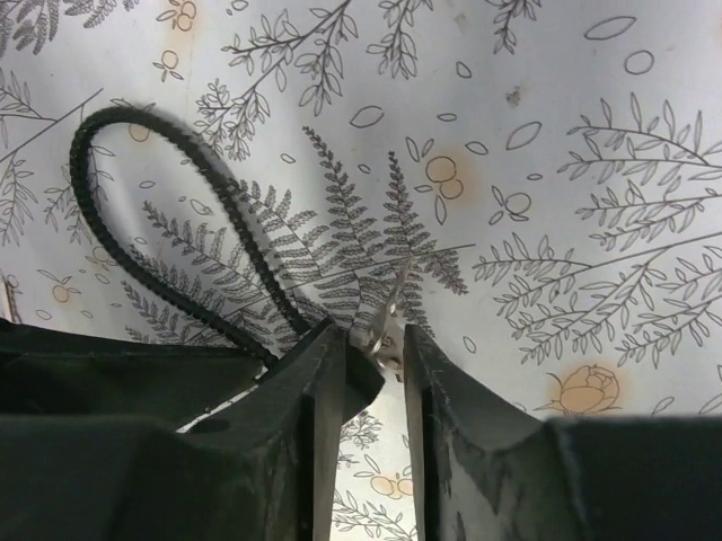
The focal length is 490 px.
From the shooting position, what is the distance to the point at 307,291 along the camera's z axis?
0.172 m

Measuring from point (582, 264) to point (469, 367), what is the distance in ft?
0.163

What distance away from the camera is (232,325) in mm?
179

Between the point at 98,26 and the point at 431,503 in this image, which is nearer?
the point at 431,503

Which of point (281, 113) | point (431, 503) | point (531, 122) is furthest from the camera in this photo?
point (281, 113)

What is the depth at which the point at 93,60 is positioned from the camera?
0.168 meters

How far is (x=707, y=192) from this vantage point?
0.404ft

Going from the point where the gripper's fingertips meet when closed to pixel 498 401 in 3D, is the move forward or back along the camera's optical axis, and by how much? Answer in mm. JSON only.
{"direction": "back", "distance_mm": 62}

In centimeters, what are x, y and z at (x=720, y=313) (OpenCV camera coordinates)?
(10.0, 1.2, 13.1)

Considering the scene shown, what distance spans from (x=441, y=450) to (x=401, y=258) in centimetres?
8.5

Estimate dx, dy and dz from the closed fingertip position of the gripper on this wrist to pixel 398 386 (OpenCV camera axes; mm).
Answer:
(10, 21, 24)

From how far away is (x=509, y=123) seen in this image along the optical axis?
133 mm

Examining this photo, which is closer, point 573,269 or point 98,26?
point 573,269

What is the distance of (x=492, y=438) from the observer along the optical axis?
65mm

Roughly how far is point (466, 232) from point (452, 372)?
57 millimetres

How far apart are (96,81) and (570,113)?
0.507 ft

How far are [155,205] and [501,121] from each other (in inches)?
4.89

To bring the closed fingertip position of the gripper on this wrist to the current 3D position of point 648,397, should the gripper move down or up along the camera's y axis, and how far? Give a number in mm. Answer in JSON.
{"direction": "down", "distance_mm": 19}

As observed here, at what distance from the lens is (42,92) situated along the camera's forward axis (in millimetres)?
179

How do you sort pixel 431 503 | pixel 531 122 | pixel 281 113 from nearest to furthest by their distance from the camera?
pixel 431 503 < pixel 531 122 < pixel 281 113

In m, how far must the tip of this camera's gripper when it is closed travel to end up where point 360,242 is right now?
0.031

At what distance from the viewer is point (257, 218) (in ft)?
0.551

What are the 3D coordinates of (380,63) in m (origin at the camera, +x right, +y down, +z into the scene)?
(0.006, -0.059, 0.139)

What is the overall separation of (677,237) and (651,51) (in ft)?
0.159

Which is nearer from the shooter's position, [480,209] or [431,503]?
[431,503]

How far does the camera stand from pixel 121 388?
164mm

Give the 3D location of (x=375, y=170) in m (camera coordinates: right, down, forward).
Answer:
(0.004, -0.030, 0.150)
